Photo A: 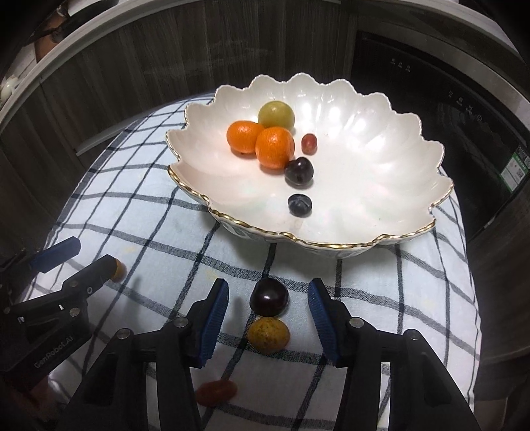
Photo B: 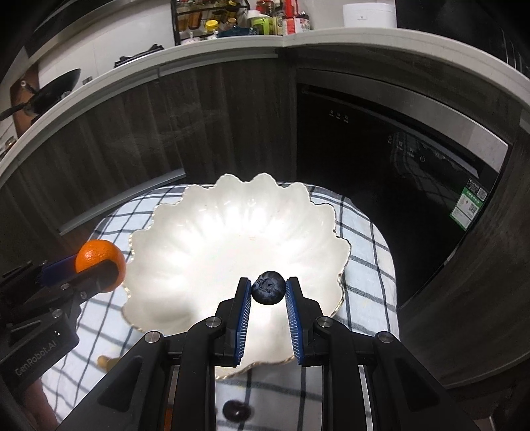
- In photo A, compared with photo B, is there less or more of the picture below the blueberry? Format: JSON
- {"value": "more"}
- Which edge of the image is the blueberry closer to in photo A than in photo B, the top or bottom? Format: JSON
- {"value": "top"}
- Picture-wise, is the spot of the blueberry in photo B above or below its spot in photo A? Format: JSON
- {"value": "below"}
